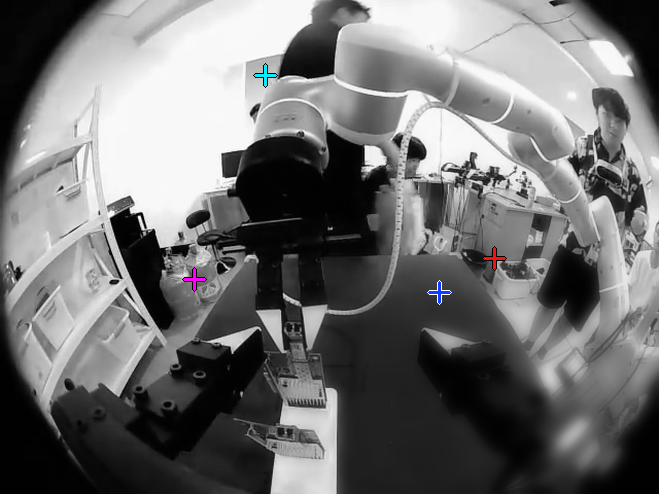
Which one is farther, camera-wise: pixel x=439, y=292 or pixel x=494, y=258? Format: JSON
{"estimate": "pixel x=494, y=258"}
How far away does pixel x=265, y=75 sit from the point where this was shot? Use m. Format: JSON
{"estimate_m": 2.12}
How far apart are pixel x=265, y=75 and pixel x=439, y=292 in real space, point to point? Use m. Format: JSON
{"estimate_m": 3.27}
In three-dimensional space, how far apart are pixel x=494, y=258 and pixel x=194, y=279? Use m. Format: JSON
{"estimate_m": 2.52}
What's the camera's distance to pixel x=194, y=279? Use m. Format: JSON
{"estimate_m": 1.40}
